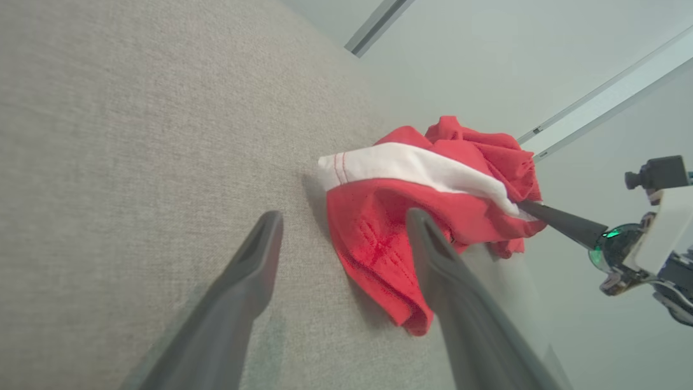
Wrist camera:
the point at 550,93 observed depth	112.5 cm
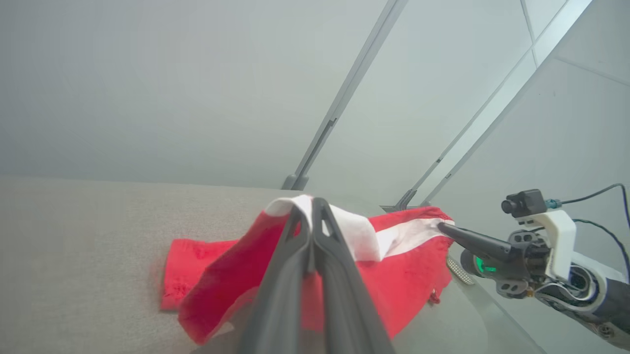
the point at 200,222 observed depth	37.5 cm
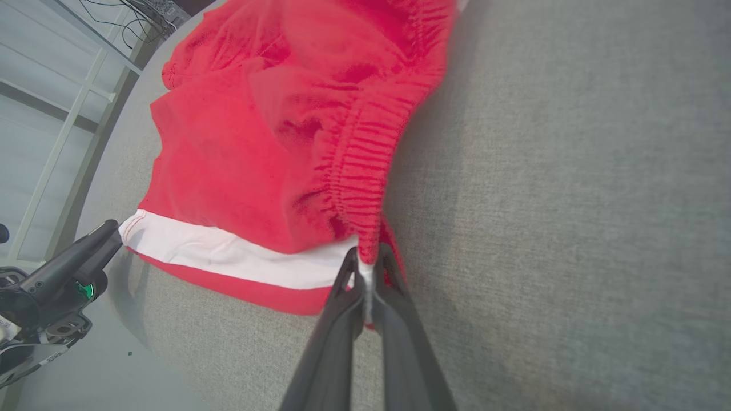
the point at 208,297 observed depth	19.4 cm
